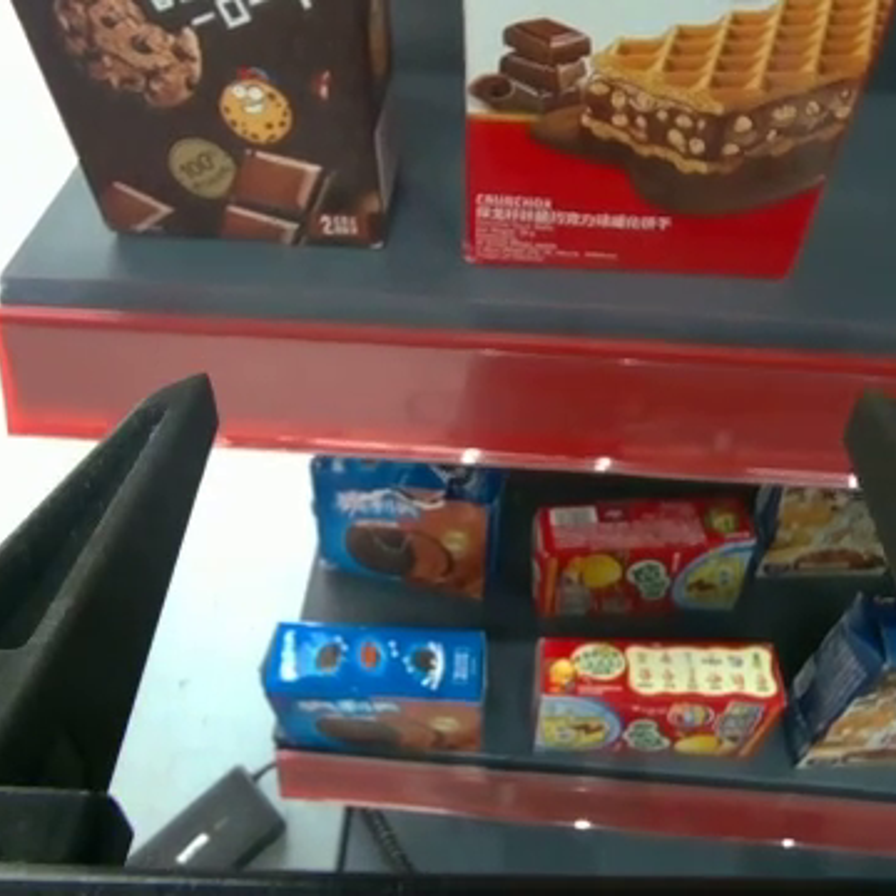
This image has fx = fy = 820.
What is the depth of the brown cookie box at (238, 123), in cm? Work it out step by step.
Actual size: about 9.3 cm
Opposite edges: (65, 123), (382, 123)
Size in the image = 382 - 65 = 317 px
Depth = focal length * actual size / size in the image = 820 * 9.3 / 317 = 24.1 cm
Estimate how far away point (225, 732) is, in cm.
113.4
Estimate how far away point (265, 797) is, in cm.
101.9
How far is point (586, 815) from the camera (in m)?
0.580
